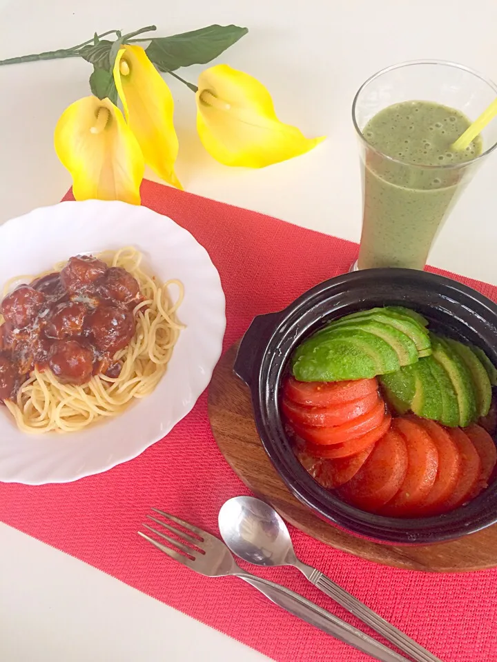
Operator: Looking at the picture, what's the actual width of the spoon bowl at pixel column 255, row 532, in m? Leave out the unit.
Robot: 0.040
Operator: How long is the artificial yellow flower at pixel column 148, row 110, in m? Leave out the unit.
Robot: 0.121
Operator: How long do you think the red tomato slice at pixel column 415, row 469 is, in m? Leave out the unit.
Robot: 0.058
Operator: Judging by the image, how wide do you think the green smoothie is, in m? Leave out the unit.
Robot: 0.067
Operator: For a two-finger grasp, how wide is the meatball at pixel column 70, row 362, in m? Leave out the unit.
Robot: 0.038
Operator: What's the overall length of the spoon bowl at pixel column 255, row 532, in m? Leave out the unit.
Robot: 0.062
